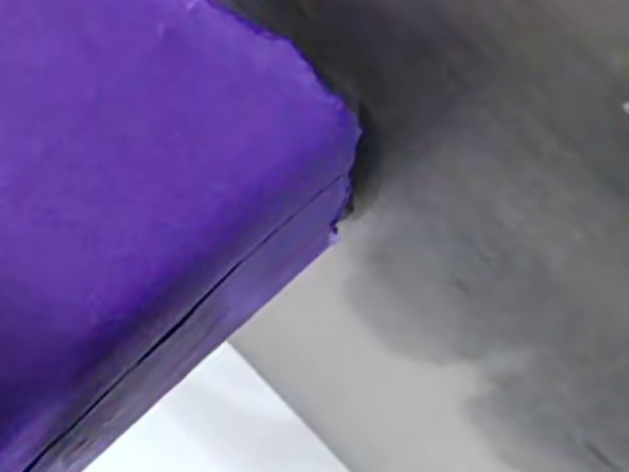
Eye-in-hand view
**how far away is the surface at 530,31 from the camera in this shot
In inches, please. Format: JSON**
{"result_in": 2.8}

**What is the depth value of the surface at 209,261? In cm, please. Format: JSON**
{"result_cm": 9.3}

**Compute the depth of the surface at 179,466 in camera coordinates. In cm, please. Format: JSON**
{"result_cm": 42.6}

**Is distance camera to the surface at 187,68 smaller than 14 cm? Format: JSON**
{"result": true}

